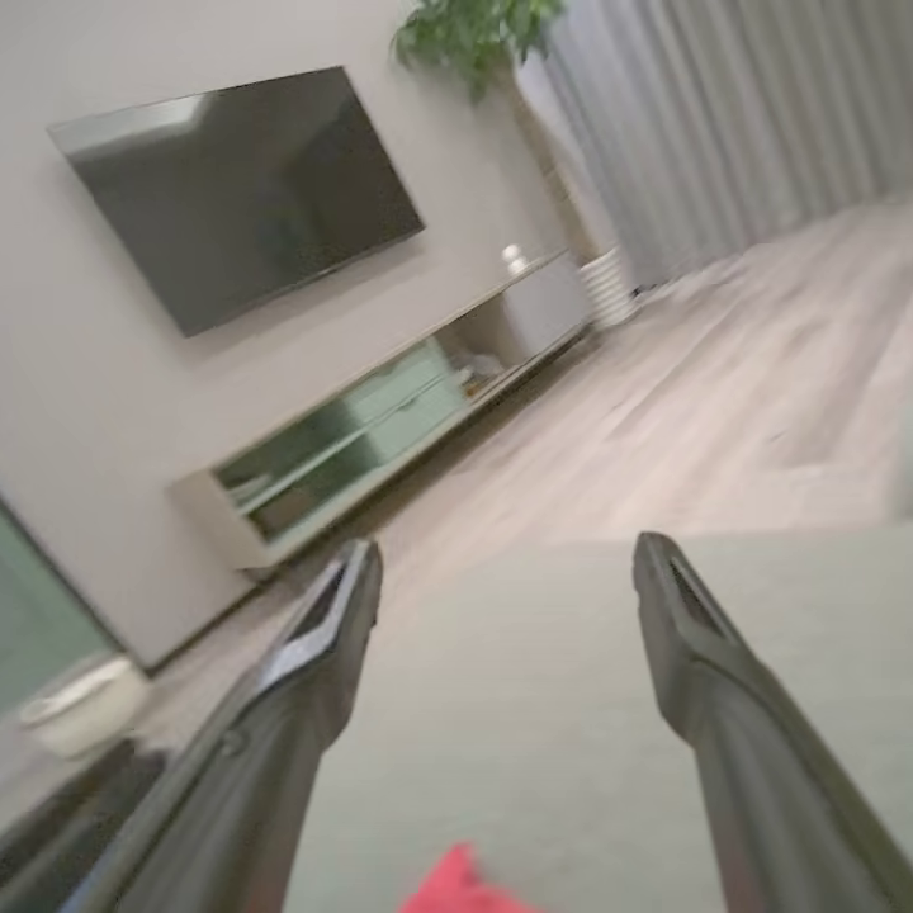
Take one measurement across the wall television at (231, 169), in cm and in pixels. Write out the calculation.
True size ~ 72.0 cm
Edges: (197, 94), (288, 292)
Size in the image = sqrt((288 - 197)**2 + (292 - 94)**2) = 218 px
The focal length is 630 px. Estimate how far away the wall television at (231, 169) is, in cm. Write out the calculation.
Depth = focal length * true size / size in the image = 630 * 72.0 / 218 = 208.1 cm
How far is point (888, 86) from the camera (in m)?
2.65
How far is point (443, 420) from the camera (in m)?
2.36
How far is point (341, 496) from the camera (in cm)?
215.0
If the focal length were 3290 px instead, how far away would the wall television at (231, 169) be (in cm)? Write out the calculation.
Depth = focal length * true size / size in the image = 3290 * 72.0 / 218 = 1086.6 cm
